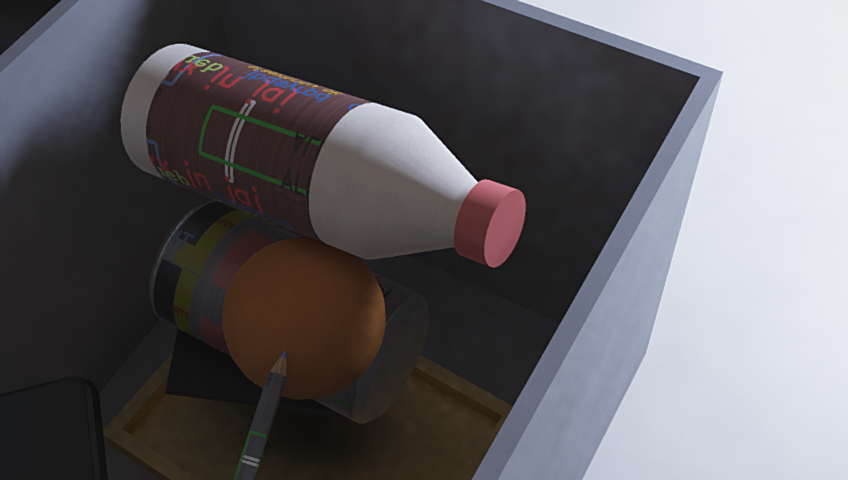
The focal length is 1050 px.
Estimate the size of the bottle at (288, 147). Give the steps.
Real span ~ 17.5 cm
Opposite edges: (129, 86), (518, 237)
Span in the image = sqrt((518 - 129)**2 + (237 - 86)**2) = 417 px
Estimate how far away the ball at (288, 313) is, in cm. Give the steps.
Real span ~ 6.5 cm
Opposite edges: (227, 289), (378, 349)
Span in the image = sqrt((378 - 227)**2 + (349 - 289)**2) = 162 px
Depth = focal length * real span / span in the image = 1050 * 6.5 / 162 = 42.1 cm
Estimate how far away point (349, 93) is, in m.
0.532
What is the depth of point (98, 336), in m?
0.555
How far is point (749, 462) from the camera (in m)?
0.544
